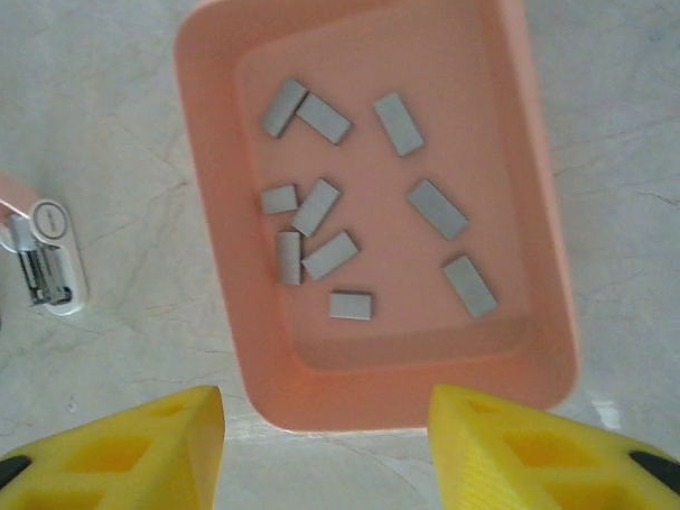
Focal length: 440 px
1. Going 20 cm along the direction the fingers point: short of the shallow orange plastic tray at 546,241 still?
nope
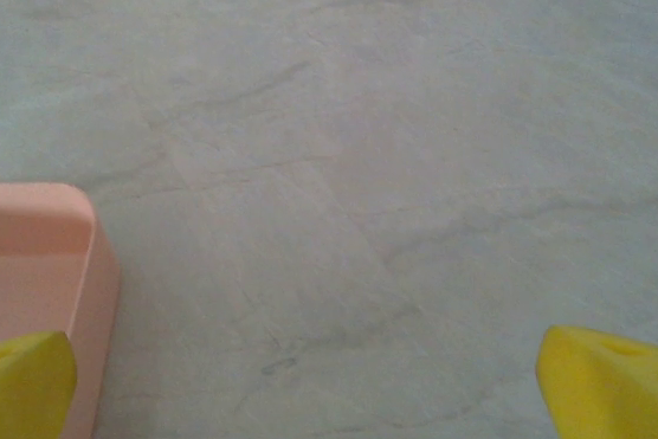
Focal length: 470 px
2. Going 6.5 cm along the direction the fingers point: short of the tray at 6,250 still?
yep
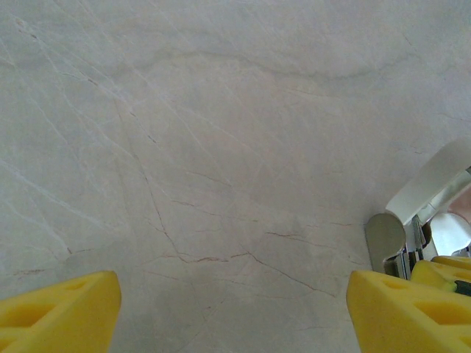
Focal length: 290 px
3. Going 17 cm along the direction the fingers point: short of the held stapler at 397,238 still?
nope
